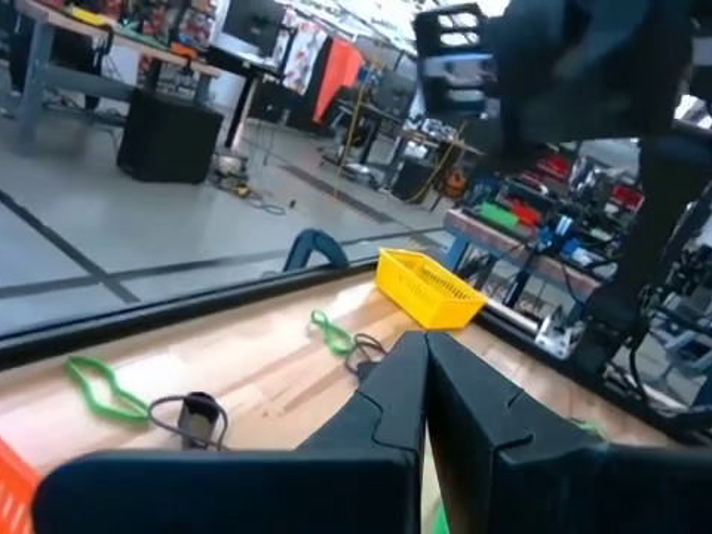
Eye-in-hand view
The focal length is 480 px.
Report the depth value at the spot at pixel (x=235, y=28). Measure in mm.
It's about 4008 mm away.

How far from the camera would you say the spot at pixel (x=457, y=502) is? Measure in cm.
7.6 cm.

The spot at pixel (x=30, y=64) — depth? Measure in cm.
Roughly 300.2 cm from the viewpoint.

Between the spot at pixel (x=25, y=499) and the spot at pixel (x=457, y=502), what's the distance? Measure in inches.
That's roughly 8.3 in.

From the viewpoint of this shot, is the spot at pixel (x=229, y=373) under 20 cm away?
Nope

